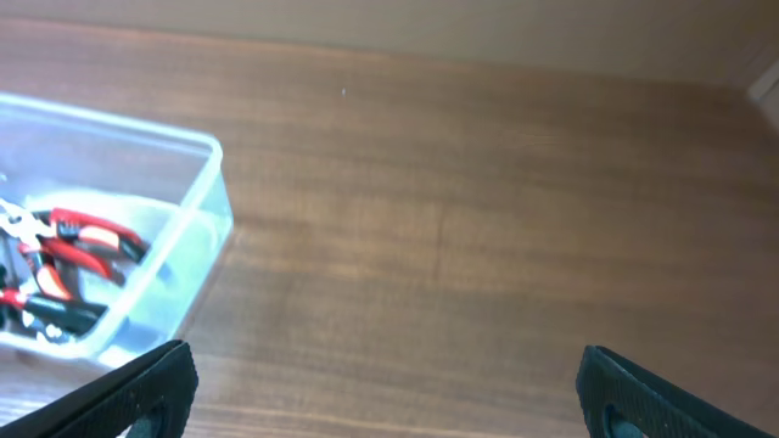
What is the remaining forward travel for the fingers to reach the container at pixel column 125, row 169? 33.1 cm.
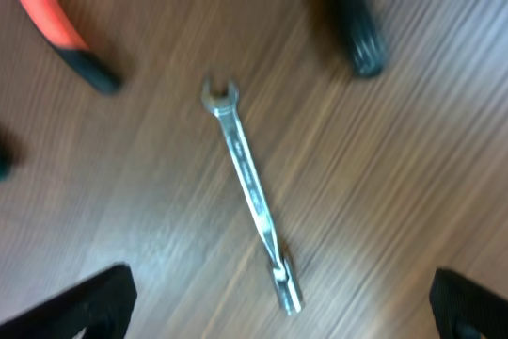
What is the remaining forward travel for the fingers to reach the orange-and-black-handled steel pliers? 8.3 cm.
